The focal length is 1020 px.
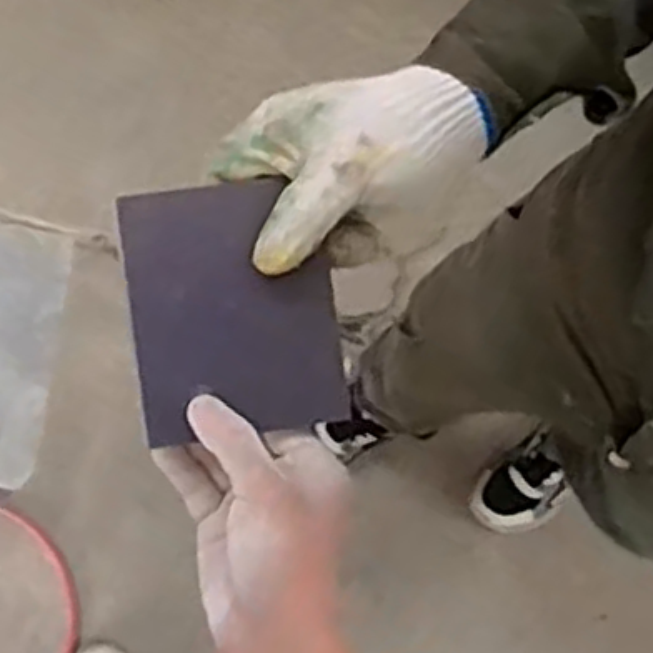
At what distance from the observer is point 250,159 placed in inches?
18.84

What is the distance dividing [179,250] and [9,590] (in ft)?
3.48

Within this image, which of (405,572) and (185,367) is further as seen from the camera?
(405,572)

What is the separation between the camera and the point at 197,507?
19.65 inches

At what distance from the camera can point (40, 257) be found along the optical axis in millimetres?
459

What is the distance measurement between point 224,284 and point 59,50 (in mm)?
1263

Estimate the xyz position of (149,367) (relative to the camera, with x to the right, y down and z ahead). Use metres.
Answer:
(-0.083, 0.019, 0.469)

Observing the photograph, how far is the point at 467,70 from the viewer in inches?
19.13

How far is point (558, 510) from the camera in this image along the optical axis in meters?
1.47

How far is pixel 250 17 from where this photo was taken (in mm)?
1620

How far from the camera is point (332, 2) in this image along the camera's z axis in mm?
1625

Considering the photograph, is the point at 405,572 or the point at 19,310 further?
the point at 405,572

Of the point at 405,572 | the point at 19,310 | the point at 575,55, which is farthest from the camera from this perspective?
the point at 405,572

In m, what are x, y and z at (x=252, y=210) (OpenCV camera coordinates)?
(-0.035, -0.054, 0.472)

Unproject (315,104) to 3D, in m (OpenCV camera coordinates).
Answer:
(-0.006, -0.104, 0.472)

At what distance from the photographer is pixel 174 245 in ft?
1.53

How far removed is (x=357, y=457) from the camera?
4.783 feet

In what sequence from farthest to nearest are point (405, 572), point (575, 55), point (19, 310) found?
point (405, 572) → point (575, 55) → point (19, 310)

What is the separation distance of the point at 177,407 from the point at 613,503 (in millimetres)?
739

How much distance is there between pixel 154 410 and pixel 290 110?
0.507ft

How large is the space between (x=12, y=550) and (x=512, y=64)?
3.690ft

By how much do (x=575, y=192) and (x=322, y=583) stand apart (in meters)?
0.37
